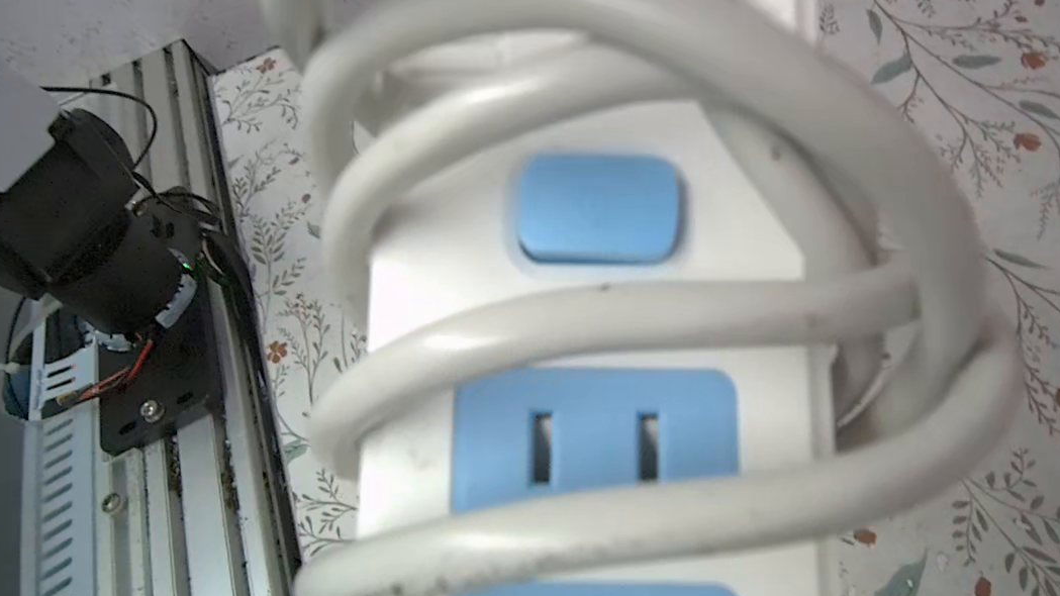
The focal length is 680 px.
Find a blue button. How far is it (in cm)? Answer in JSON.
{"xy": [598, 208], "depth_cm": 8.0}
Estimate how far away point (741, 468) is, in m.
0.075
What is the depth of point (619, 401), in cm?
7.7
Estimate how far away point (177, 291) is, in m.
0.440
